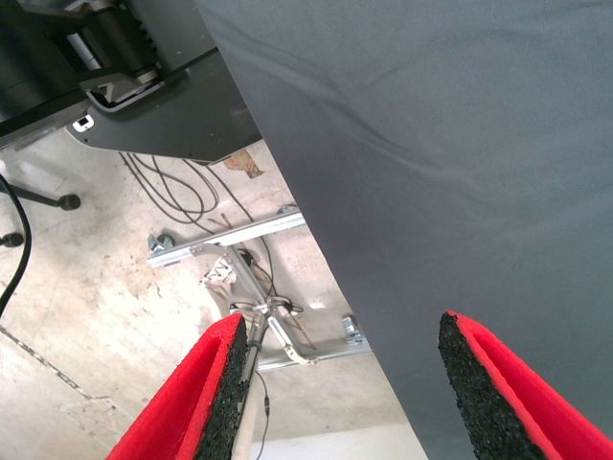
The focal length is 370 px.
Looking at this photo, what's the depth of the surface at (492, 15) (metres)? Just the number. 0.212
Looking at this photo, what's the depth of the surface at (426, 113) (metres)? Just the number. 0.247
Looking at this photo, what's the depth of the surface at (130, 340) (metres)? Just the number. 1.970
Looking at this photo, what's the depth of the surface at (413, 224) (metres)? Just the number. 0.295
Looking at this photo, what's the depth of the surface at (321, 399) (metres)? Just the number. 2.105
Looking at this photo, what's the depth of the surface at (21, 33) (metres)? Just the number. 0.418
